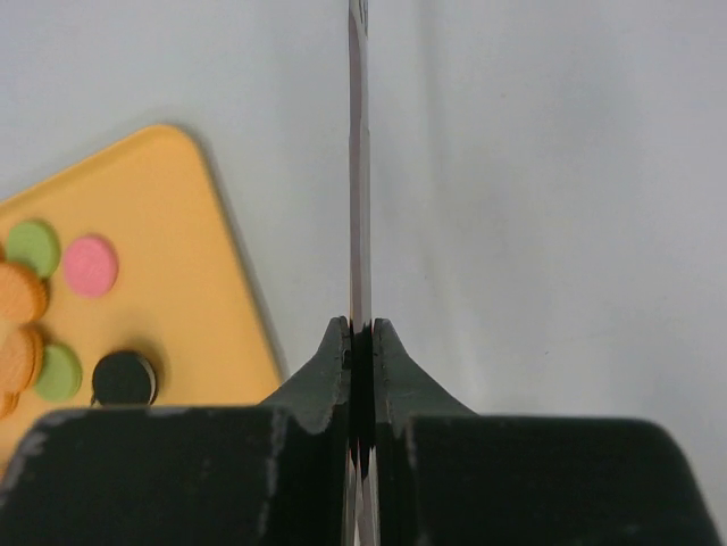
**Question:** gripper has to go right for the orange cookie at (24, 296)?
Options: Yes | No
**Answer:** No

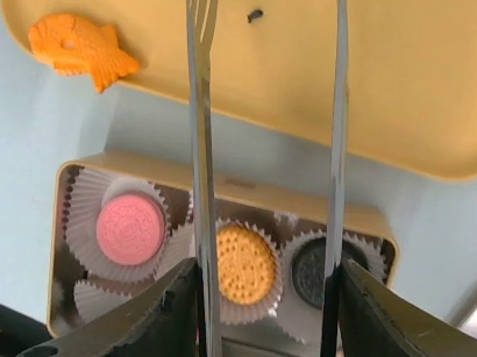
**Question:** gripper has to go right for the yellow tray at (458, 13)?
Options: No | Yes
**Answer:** Yes

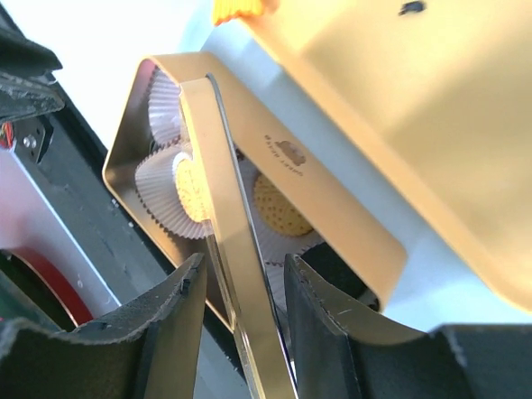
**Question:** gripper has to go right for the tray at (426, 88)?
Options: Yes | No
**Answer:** Yes

